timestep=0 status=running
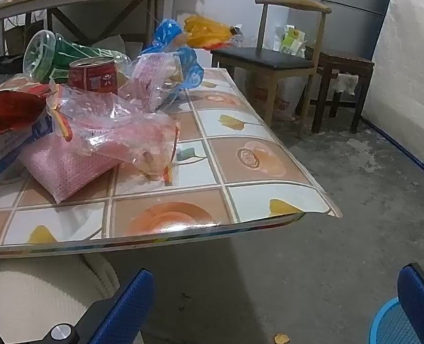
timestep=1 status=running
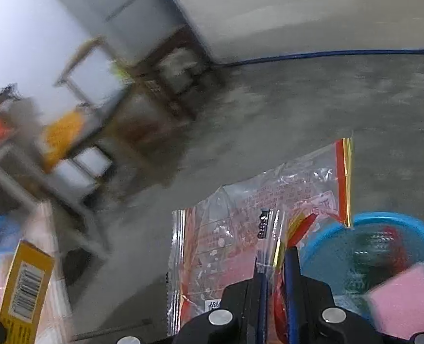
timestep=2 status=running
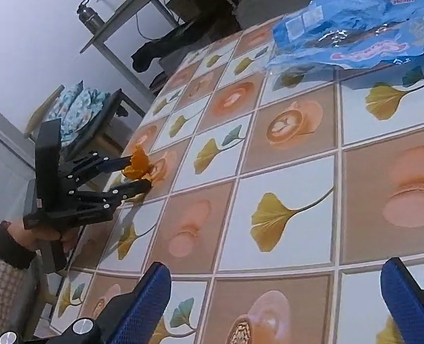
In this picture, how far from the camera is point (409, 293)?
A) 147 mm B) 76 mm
B) 76 mm
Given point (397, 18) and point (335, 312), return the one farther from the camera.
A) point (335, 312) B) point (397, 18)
B) point (397, 18)
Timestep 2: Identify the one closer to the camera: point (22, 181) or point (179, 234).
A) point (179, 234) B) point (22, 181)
A) point (179, 234)
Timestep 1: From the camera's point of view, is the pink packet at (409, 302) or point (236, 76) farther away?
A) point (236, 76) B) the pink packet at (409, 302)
A) point (236, 76)
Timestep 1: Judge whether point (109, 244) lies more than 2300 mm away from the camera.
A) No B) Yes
A) No
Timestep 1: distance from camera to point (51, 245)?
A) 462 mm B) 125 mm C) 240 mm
A) 462 mm
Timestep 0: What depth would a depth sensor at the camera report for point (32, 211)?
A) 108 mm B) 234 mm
B) 234 mm
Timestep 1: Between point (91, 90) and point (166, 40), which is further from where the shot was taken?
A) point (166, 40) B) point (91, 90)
B) point (91, 90)
